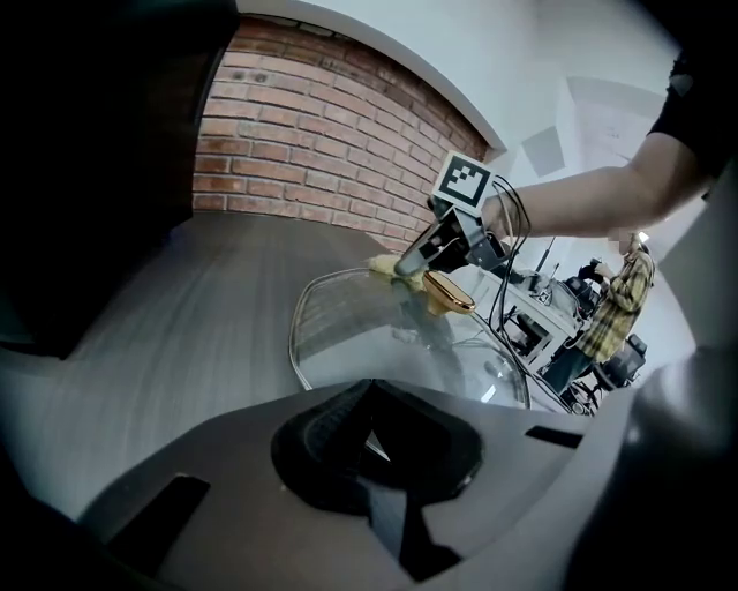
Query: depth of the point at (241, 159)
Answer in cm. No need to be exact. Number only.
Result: 38
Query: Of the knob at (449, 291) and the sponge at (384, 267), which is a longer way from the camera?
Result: sponge
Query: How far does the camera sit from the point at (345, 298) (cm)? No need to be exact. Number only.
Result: 23
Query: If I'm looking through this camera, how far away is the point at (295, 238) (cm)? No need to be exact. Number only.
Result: 38
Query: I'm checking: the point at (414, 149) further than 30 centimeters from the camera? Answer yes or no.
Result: Yes.
